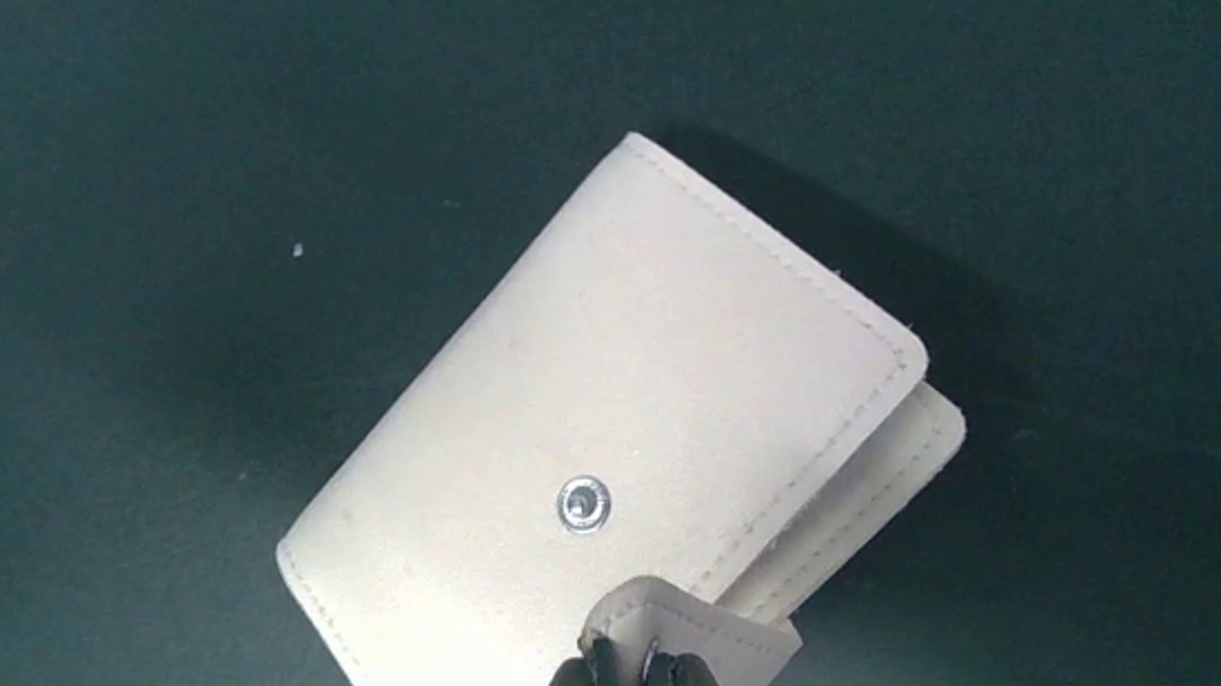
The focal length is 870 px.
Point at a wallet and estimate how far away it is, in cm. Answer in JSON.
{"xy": [671, 425], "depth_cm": 13.3}
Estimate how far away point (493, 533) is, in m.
0.142
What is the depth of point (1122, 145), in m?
0.148
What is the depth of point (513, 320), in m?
0.150
